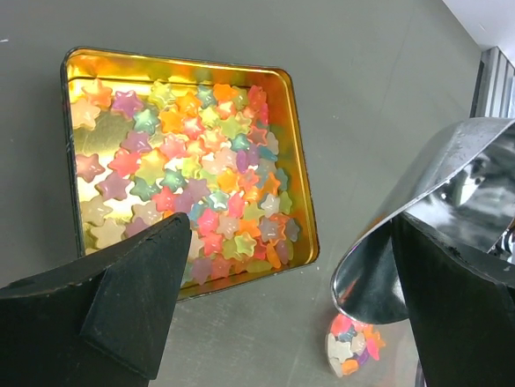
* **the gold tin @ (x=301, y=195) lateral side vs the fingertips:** Right.
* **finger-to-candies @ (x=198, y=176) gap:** 155 mm.
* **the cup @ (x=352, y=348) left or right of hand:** Right.
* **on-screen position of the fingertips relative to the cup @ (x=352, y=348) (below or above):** Above.
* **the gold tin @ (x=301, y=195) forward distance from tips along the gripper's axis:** 102 mm.
